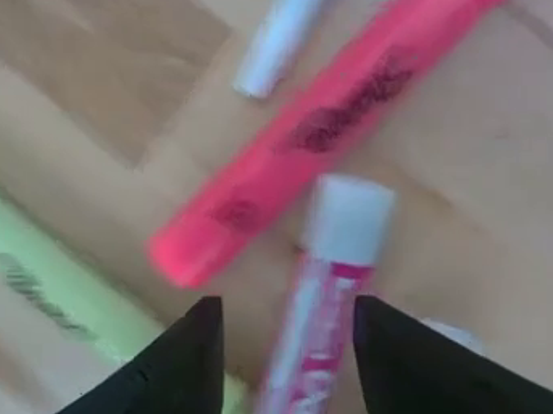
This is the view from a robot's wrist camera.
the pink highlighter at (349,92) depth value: 11.7 centimeters
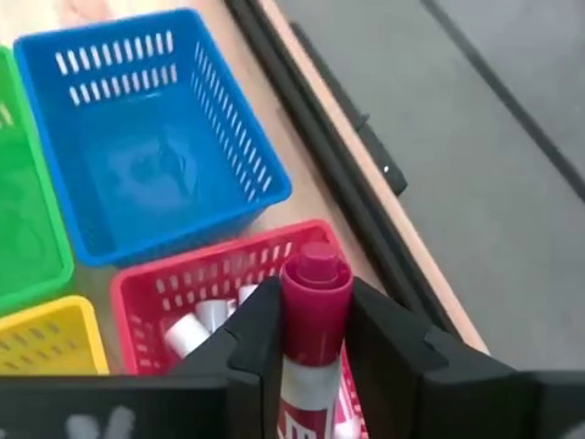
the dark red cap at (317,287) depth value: 9.0 centimeters
